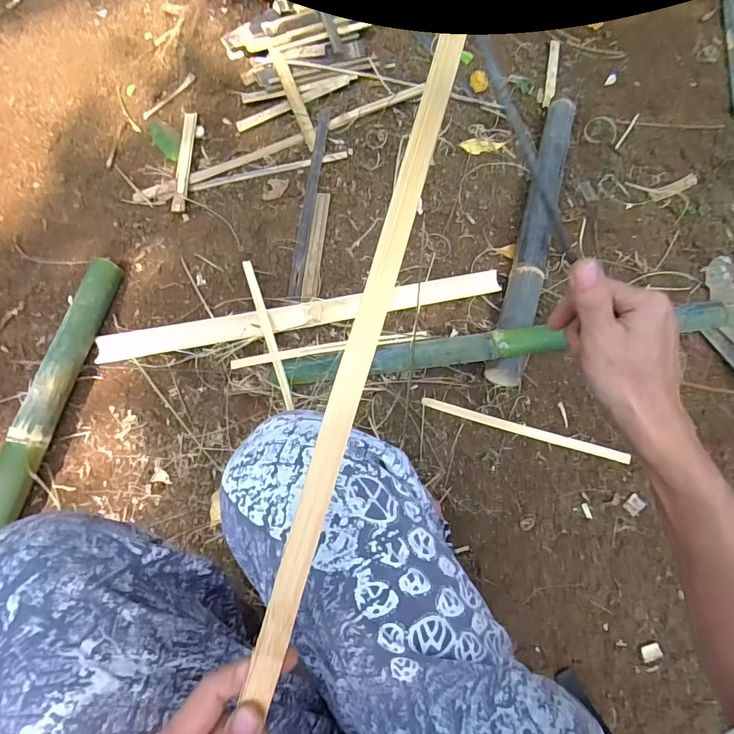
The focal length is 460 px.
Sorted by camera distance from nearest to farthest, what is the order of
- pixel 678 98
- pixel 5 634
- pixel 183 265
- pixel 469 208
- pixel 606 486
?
pixel 5 634, pixel 606 486, pixel 183 265, pixel 469 208, pixel 678 98

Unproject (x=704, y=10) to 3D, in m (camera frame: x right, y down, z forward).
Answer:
(0.993, -1.051, 1.349)

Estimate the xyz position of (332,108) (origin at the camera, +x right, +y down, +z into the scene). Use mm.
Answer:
(-73, -550, 977)

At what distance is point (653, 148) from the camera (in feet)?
3.612

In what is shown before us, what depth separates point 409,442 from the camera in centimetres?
77.7

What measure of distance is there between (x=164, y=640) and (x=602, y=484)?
2.296 feet

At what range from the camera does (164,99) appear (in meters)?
1.016

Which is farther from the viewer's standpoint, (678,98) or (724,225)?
(678,98)

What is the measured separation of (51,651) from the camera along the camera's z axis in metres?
0.258

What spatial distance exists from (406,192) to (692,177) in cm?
111.7

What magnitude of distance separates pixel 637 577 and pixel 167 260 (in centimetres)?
98.7

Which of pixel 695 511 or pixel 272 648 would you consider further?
pixel 695 511

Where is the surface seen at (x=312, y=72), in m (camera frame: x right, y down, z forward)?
(-0.118, -0.636, 0.988)

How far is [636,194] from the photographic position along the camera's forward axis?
1.025 metres

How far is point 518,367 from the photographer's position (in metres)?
0.775

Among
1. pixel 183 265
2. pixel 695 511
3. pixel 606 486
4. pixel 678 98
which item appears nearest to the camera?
pixel 695 511

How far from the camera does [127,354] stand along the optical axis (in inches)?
32.29

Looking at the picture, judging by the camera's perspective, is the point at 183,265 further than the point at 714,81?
No

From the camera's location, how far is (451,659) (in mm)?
324

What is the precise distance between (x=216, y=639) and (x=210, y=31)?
1.173 meters

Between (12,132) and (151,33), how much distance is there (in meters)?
0.404

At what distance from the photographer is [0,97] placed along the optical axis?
3.484ft

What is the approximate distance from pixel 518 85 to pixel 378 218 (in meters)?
0.589
